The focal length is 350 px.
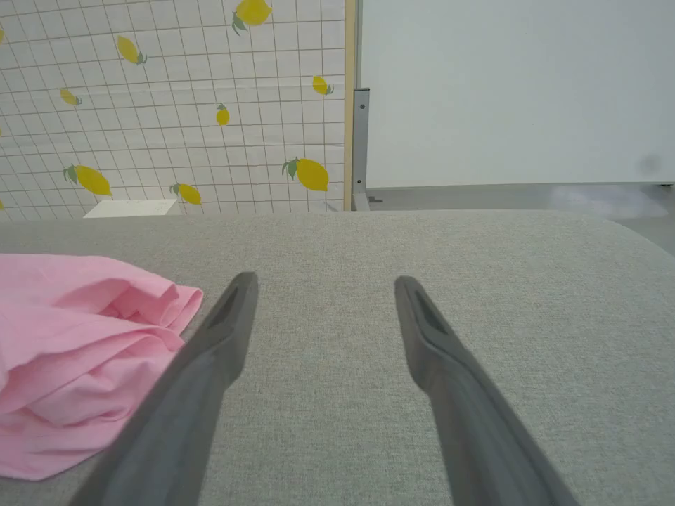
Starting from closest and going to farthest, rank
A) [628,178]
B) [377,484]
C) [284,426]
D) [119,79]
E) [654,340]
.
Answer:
[377,484] < [284,426] < [654,340] < [119,79] < [628,178]

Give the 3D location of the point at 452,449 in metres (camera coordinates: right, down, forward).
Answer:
(0.023, 0.039, 0.070)

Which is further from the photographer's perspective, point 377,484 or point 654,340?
point 654,340

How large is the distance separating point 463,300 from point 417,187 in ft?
2.83

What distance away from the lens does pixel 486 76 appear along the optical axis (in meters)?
0.90

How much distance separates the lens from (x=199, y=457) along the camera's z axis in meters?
0.07

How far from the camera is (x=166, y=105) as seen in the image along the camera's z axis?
767 mm

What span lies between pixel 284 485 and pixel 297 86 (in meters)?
0.76

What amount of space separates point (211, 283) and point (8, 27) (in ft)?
2.83

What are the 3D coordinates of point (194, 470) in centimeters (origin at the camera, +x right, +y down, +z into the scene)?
(-2.6, 4.0, 6.2)

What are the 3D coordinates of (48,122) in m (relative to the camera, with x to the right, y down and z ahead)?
(-0.701, -0.318, 0.776)

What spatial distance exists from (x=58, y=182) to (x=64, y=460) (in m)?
0.97

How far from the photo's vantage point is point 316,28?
2.277 feet

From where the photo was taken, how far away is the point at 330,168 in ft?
2.85

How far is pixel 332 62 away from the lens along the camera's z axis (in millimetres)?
731

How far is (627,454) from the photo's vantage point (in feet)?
0.59

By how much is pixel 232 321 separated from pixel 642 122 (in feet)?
4.29

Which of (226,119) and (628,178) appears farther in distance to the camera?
(628,178)

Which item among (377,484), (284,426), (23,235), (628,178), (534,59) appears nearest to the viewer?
(377,484)

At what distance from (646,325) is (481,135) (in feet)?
2.81

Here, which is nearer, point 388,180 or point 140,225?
point 140,225

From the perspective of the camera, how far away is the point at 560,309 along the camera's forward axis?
0.27m

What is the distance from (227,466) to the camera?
17.3 cm
